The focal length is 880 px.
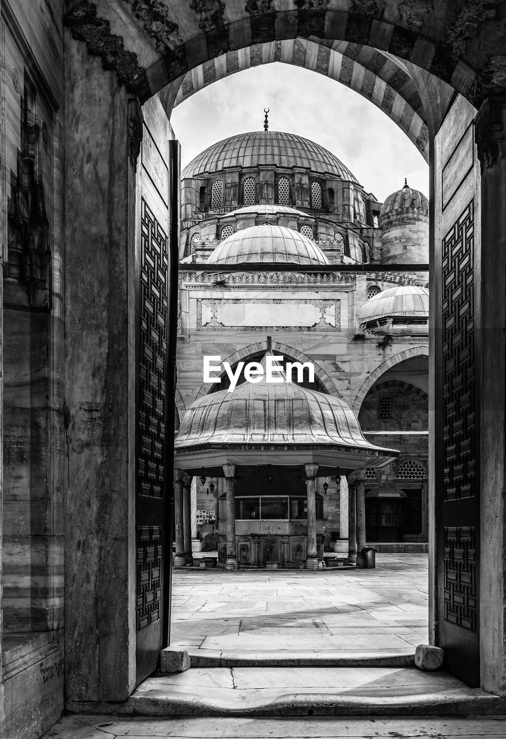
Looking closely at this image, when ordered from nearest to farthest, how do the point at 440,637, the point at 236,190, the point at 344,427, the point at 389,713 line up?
the point at 389,713 → the point at 440,637 → the point at 344,427 → the point at 236,190

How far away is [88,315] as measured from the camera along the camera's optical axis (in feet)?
13.0

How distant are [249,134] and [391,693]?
156 ft

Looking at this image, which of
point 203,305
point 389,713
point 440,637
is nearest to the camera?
point 389,713

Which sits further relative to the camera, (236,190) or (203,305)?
(236,190)

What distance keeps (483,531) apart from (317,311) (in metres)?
25.6

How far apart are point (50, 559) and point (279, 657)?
189 cm

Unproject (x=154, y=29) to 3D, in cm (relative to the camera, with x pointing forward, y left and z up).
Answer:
(413, 46, 159)

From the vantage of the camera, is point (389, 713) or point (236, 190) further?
point (236, 190)

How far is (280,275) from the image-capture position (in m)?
29.8

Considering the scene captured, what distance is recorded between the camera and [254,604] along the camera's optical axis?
372 inches

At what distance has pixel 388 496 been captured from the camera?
29.8 m

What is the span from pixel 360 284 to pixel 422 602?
24.9 m

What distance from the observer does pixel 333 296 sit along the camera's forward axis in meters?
29.7

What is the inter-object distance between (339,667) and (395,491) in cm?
2552

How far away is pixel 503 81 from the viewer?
410cm

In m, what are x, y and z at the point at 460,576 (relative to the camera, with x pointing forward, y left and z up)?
(4.49, -1.05, -1.05)

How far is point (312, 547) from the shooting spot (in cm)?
1602

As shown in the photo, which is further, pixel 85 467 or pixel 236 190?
pixel 236 190

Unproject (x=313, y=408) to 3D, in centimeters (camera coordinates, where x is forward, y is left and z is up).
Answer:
(1709, -117, -76)

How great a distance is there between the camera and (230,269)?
3105cm

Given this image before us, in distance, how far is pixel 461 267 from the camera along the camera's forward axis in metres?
4.69

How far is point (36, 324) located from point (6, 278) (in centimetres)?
24
